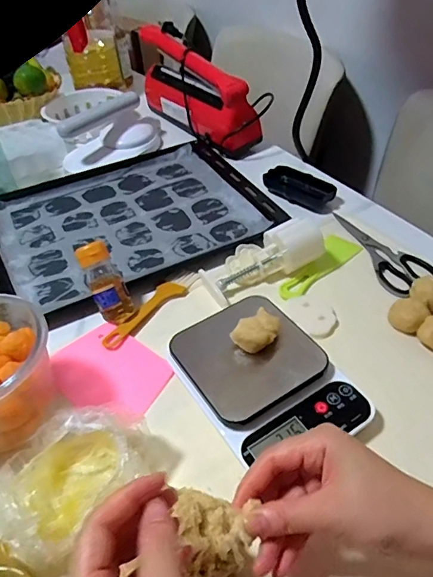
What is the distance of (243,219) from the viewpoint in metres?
0.66

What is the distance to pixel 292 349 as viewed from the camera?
443 mm

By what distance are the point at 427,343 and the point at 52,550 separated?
386mm

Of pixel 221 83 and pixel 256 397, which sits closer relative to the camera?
pixel 256 397

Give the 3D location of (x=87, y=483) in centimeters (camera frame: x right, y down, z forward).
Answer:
(-10.4, 15.8, 37.3)

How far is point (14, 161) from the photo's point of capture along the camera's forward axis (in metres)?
0.77

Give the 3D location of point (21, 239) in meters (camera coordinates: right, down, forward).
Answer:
(-0.278, -0.070, 0.657)

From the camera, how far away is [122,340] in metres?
0.51

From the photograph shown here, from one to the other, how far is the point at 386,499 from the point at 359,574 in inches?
3.73

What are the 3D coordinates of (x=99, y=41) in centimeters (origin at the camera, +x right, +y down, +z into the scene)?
(-23.8, -50.5, 93.9)

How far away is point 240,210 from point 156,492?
470 mm

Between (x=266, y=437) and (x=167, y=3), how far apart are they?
1.25 metres

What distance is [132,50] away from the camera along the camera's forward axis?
123.9 centimetres

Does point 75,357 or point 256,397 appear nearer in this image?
point 256,397

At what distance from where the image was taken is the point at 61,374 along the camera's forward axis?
1.552 ft

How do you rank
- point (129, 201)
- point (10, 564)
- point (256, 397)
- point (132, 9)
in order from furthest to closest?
point (132, 9), point (129, 201), point (256, 397), point (10, 564)

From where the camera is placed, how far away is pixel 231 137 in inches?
30.93

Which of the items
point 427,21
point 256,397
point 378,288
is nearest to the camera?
point 256,397

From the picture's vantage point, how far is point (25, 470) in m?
0.37

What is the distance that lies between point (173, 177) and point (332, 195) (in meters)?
0.26

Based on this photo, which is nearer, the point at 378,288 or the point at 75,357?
the point at 75,357

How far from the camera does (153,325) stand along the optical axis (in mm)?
525

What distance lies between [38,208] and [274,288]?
0.40 m
